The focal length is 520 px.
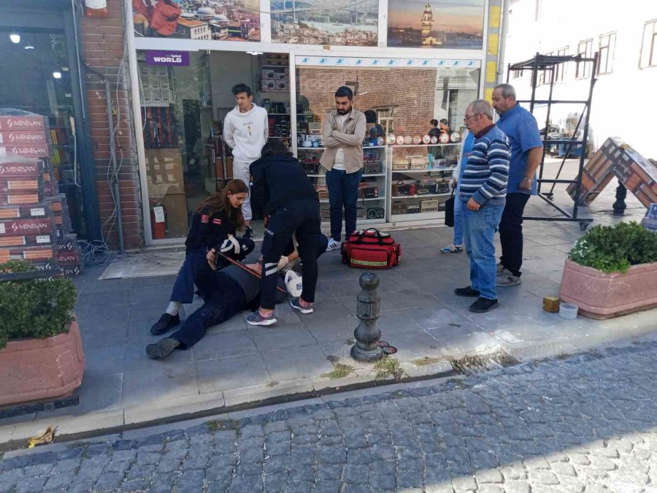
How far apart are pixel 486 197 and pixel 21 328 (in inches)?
151

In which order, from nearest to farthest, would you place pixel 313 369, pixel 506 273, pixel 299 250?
pixel 313 369 < pixel 299 250 < pixel 506 273

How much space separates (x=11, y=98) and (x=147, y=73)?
1.72m

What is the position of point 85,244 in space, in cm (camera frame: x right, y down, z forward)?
(-322, -3, 693)

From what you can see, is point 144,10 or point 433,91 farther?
point 433,91

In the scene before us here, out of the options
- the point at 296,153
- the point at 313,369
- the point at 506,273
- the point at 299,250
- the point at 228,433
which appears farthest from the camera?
the point at 296,153

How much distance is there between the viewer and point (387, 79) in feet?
27.5

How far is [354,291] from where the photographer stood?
576 centimetres

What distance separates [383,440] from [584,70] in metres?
24.9

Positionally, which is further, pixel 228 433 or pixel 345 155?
pixel 345 155

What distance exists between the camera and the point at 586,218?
31.0 ft

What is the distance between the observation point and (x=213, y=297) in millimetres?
4828

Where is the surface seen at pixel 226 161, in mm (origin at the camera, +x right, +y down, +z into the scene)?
(-1692, -1419, 8688)

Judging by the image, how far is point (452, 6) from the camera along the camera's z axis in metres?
8.30

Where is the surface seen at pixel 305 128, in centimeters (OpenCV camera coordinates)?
(-36, -182, 810)

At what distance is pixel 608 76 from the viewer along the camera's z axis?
21.9 metres

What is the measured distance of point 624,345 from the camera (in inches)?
181

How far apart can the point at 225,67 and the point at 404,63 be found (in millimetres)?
2884

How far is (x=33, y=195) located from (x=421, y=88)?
599cm

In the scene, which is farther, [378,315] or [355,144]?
[355,144]

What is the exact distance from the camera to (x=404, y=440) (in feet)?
10.5

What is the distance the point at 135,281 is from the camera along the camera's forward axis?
6066 millimetres

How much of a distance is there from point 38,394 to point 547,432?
10.8 feet
